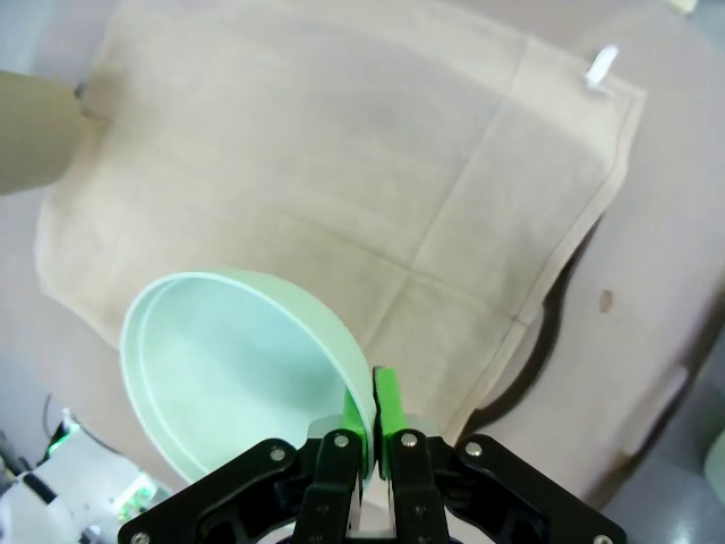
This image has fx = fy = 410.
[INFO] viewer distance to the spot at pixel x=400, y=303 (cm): 27.0
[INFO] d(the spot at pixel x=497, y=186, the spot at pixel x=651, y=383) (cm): 19.2
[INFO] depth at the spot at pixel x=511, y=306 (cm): 25.4
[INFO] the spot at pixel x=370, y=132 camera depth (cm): 25.6
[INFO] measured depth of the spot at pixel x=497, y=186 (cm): 24.3
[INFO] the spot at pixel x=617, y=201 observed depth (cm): 23.9
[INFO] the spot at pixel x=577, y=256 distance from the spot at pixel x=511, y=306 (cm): 5.3
